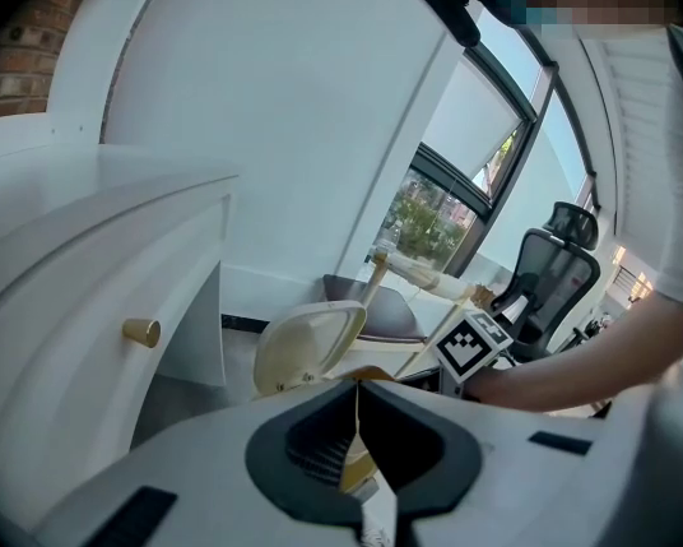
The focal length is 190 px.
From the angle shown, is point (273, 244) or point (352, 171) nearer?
point (352, 171)

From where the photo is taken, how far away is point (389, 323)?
25.56 inches

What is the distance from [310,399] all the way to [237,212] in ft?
2.35

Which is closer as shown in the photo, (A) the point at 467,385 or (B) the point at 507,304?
(A) the point at 467,385

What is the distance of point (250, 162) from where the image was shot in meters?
0.57

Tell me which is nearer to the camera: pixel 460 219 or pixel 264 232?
pixel 264 232

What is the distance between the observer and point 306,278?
82.1cm

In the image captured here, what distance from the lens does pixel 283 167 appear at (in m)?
0.60

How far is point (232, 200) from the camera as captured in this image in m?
0.31

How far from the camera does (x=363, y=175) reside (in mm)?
661

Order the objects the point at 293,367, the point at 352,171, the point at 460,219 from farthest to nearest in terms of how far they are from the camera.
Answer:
the point at 460,219 > the point at 352,171 > the point at 293,367

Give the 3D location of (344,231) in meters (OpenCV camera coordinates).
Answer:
(0.012, -0.167, 0.754)

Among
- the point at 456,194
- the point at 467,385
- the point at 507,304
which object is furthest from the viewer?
the point at 456,194

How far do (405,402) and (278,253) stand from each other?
73.7 cm

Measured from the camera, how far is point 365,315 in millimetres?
319

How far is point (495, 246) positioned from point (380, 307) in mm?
1430

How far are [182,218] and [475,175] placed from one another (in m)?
1.65

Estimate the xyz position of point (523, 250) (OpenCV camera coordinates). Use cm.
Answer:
(109.9, -15.7, 89.1)

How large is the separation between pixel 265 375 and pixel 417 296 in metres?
0.93

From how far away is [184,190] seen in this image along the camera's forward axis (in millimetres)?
149

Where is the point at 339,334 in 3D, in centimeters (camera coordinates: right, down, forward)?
(-0.4, 11.5, 35.2)

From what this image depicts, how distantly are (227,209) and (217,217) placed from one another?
45 mm

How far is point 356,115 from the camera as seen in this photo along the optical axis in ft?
1.81
